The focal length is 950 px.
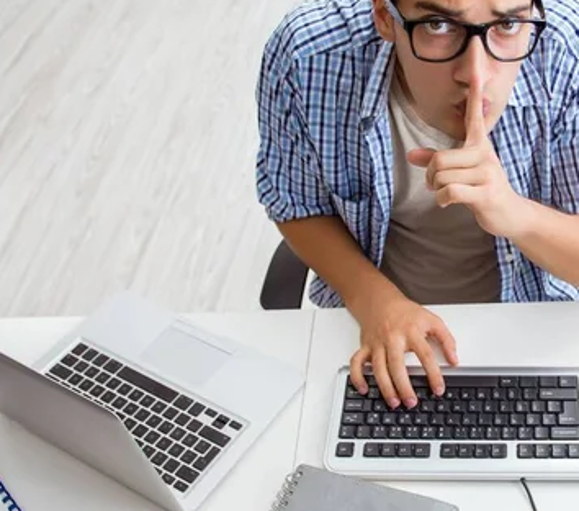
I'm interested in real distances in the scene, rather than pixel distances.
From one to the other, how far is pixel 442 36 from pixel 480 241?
433 millimetres

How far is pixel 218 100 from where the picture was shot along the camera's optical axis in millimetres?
2930

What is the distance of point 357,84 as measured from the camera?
1.31 m

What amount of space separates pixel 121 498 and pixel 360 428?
0.29 meters

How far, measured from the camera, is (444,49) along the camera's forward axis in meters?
1.07

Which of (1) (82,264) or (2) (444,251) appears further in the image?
(1) (82,264)

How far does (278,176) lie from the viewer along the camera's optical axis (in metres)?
1.42

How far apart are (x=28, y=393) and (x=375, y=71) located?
0.60 meters

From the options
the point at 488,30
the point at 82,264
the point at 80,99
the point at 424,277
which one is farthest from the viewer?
the point at 80,99

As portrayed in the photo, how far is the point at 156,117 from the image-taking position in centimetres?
291

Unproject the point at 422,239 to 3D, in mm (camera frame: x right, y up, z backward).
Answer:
(202, 24, -1439)

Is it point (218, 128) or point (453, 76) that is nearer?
point (453, 76)

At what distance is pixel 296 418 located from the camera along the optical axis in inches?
46.3

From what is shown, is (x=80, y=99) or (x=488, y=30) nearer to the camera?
(x=488, y=30)

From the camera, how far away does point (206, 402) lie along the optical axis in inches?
47.4

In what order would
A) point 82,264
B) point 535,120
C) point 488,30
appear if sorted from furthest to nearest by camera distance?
point 82,264 > point 535,120 > point 488,30

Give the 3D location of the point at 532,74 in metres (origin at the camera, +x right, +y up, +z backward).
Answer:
(0.32, 0.23, -1.22)

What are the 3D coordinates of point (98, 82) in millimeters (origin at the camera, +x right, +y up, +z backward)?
(-608, 552, -3078)

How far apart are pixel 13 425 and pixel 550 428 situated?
2.21 ft

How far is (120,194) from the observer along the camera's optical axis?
269 centimetres

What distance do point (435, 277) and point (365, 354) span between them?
336 millimetres

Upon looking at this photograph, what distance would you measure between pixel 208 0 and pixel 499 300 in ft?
7.16

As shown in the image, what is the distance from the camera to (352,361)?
119cm
